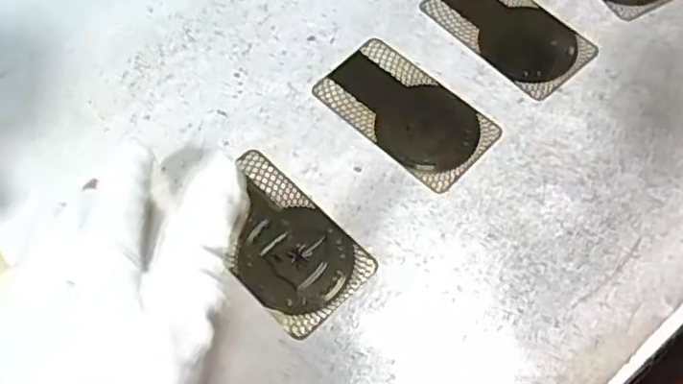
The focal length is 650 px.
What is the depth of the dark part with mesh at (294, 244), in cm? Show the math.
Opposite edges: (237, 159), (363, 285)
Real size ≈ 8.0 cm
Apparent size = √((363 − 237)² + (285 − 159)²) = 178 px
Depth = focal length × real size ÷ apparent size = 650 × 8.0 ÷ 178 = 29.2 cm
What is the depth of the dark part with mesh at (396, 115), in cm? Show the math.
Opposite edges: (341, 62), (472, 166)
Real size ≈ 8.2 cm
Apparent size = √((472 − 341)² + (166 − 62)²) = 167 px
Depth = focal length × real size ÷ apparent size = 650 × 8.2 ÷ 167 = 31.9 cm
